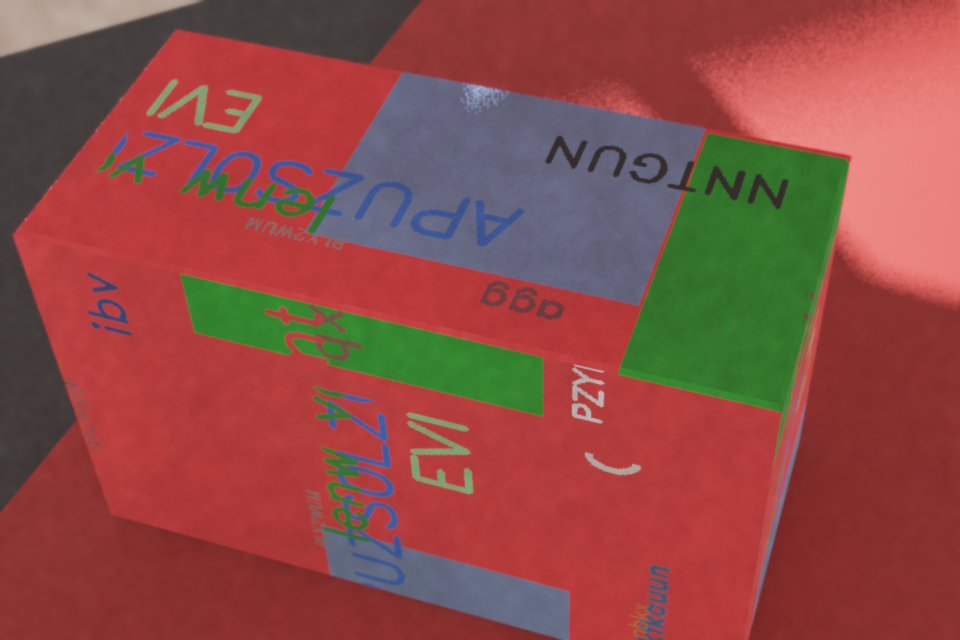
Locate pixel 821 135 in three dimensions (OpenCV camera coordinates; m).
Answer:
(0.086, -0.046, 0.383)

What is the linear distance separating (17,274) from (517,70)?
0.14 m

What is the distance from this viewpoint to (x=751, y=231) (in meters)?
0.24

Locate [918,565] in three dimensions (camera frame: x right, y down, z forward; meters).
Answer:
(0.084, 0.047, 0.294)

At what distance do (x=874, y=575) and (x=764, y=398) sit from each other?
0.09m

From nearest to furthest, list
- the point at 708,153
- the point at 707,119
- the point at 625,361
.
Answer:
the point at 625,361 < the point at 708,153 < the point at 707,119

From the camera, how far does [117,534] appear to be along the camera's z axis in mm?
305

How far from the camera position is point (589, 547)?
0.26 metres

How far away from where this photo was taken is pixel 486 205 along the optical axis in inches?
9.91

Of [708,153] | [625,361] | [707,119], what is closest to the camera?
[625,361]

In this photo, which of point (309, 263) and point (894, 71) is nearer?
point (309, 263)

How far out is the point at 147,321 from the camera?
257 millimetres

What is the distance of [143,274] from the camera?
9.75 inches

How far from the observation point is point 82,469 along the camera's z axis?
12.48 inches

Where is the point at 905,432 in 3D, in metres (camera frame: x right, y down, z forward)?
(0.088, 0.023, 0.316)

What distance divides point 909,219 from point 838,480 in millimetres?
82

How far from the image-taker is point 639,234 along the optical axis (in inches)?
9.68

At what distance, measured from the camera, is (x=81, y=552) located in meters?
0.30

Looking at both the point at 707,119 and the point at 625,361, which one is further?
the point at 707,119

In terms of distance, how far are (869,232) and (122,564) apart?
185mm

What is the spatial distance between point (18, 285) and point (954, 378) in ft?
0.73

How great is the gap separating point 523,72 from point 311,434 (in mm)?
169

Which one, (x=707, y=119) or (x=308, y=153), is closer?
(x=308, y=153)
